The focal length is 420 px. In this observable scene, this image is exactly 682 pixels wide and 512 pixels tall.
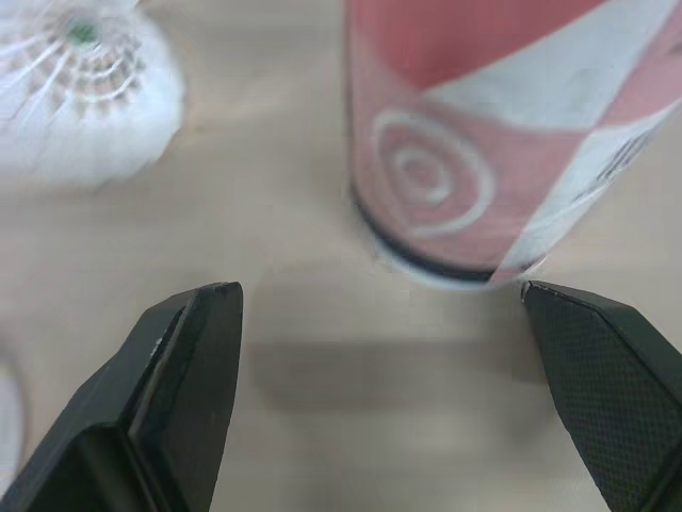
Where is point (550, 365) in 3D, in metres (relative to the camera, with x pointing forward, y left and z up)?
(0.089, -0.045, -0.023)

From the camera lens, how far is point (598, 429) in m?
0.073

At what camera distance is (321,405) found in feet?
0.302

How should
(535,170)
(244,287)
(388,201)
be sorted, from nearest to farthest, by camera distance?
(535,170)
(388,201)
(244,287)

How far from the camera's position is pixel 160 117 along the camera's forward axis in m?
0.130

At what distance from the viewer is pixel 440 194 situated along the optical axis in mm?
70

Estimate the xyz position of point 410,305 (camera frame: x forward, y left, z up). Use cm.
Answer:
(10.2, -1.6, -1.2)

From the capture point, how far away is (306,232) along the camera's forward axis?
109 millimetres

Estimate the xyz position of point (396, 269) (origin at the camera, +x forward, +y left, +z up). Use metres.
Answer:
(0.104, -0.013, -0.003)

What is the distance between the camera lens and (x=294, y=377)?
95 mm

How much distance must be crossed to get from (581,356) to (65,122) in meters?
0.149

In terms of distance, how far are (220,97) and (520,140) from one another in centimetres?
10.3

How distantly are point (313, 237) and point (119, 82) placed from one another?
7.8 centimetres

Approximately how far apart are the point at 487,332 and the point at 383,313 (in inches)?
0.99

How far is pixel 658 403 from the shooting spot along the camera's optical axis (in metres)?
0.061

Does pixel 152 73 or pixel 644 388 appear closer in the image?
pixel 644 388

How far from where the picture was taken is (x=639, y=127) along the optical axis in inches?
2.36

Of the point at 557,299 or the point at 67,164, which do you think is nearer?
the point at 557,299

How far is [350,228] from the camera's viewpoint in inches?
4.30

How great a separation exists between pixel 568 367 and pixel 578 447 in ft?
0.048

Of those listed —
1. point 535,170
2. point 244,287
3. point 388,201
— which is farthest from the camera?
point 244,287
